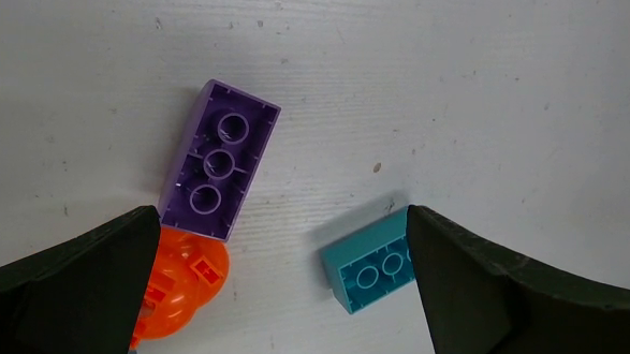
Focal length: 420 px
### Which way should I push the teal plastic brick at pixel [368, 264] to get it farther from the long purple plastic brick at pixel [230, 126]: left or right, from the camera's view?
Right

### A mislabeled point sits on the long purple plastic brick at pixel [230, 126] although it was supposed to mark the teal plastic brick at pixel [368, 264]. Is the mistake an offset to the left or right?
Left

